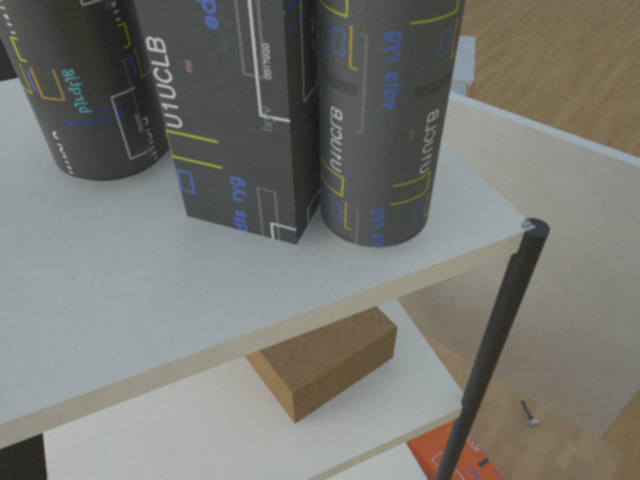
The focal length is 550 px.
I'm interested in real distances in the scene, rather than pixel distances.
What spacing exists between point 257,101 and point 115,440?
0.276 meters

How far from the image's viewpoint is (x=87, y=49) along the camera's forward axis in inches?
9.65

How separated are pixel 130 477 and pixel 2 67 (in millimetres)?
673

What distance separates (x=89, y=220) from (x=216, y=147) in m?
0.087

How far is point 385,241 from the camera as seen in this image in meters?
0.252

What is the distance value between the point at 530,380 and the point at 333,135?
1.084 meters

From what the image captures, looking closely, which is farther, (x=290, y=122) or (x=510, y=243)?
(x=510, y=243)

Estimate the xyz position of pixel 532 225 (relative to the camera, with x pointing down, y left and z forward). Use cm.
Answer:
(-0.7, -10.4, 27.1)

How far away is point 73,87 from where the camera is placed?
0.255 m

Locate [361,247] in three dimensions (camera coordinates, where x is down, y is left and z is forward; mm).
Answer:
(4, -20, 261)

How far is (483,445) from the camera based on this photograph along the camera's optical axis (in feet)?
2.438

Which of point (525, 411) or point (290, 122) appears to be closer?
point (290, 122)

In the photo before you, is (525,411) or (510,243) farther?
(525,411)

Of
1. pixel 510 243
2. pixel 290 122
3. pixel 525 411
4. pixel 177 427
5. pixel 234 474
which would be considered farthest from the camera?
pixel 525 411

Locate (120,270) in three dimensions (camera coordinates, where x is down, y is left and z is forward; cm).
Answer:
(1.4, 9.1, 25.3)

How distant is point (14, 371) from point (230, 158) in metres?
0.121

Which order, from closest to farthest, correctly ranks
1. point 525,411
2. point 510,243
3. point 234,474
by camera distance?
point 510,243 → point 234,474 → point 525,411

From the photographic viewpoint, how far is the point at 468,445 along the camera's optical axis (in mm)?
668

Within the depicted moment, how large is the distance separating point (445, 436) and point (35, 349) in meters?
0.562

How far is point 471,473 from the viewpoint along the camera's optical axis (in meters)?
0.644

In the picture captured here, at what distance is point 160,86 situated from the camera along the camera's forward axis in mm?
225

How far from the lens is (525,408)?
77.1 cm

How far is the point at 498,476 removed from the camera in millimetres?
641
